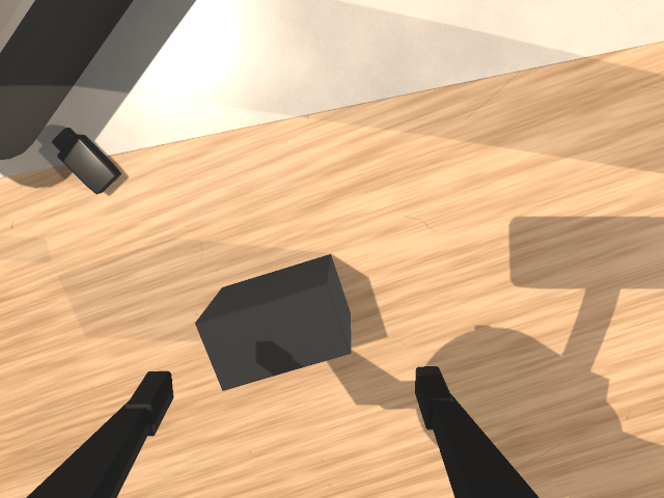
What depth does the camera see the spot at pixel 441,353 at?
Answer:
Close to 11.6 inches.
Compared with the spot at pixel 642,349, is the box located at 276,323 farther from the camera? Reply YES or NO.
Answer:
NO
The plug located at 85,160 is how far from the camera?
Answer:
It's 10.4 inches away.
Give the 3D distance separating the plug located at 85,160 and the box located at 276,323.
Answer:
Roughly 5.2 inches in a straight line.
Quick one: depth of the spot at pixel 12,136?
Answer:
Close to 9.8 inches.
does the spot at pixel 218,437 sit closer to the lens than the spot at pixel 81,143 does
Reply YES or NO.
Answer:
NO
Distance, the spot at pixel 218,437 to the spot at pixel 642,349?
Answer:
It's about 10.0 inches.
